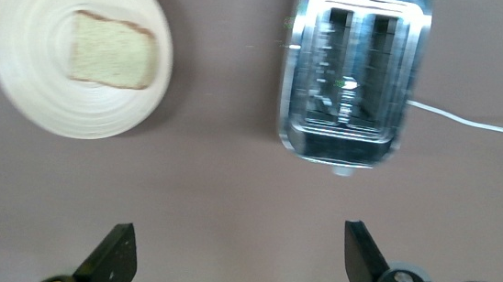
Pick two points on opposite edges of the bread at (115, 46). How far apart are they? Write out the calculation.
Real span ≈ 11.2 cm
Edges: (108, 86), (120, 20)
Span in pixels = √((120 - 108)² + (86 - 20)²) = 67 px
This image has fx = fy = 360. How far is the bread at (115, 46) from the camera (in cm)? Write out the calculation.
Distance from the camera = focal length × real span / span in pixels = 360 × 11.2 / 67 = 60.2 cm
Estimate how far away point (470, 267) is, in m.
0.664
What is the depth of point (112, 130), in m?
0.610
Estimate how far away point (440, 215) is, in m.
0.646
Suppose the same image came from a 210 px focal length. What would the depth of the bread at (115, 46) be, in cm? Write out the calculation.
Distance from the camera = focal length × real span / span in pixels = 210 × 11.2 / 67 = 35.1 cm
